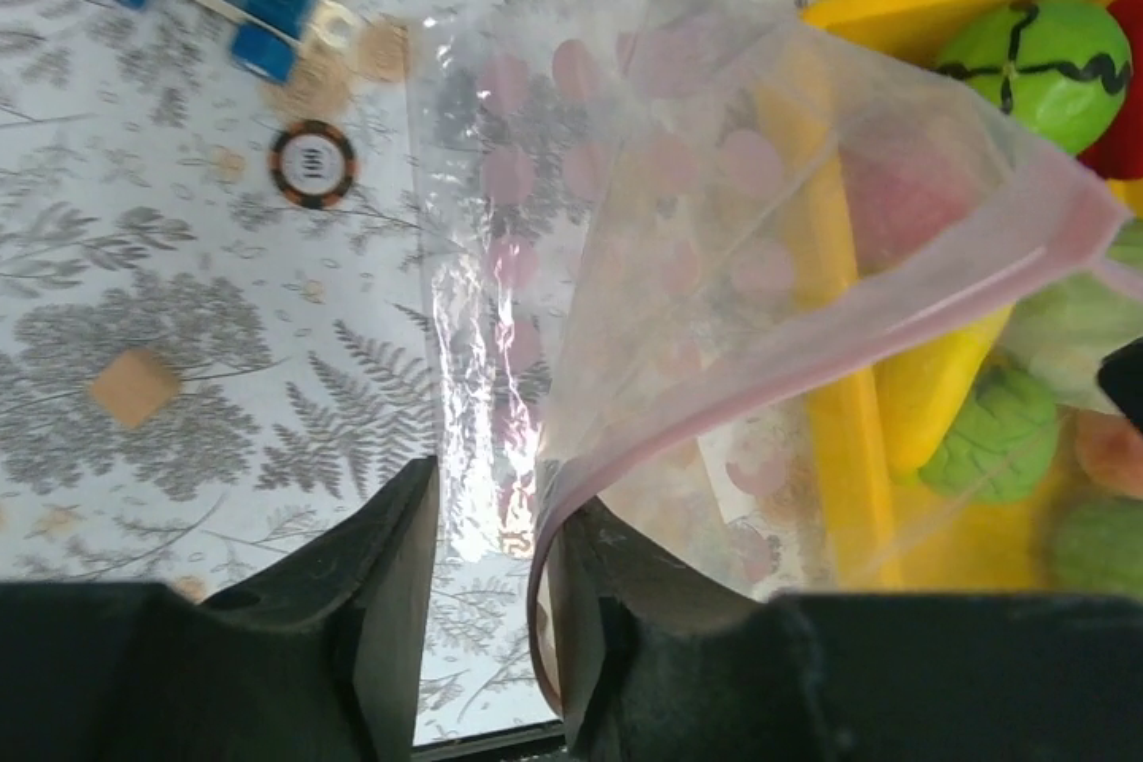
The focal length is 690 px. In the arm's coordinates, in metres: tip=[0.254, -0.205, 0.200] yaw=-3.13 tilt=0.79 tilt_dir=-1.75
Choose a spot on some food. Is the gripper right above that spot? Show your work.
Food: at (988, 464)
Spot straight below the gripper: (418, 388)
Offset right in the picture ~ 0.274 m
Offset up in the picture ~ -0.035 m
Picture right, in the arm's axes = (cos(yaw), sin(yaw)) = (cos(-3.13), sin(-3.13)) = (-1.000, -0.012)
Picture up, in the arm's axes = (-sin(yaw), cos(yaw)) = (0.012, -1.000)
Move = offset right * picture right + offset up * picture up = 0.274 * (-1.000, -0.012) + (-0.035) * (0.012, -1.000) = (-0.274, 0.032) m
Target = tip + move = (0.254, -0.205) + (-0.274, 0.032) = (-0.020, -0.173) m
Length of the move = sqrt((-0.274)**2 + 0.032**2) = 0.276 m
Lined up (within 0.02 m)? 0.276 >= 0.02, so no
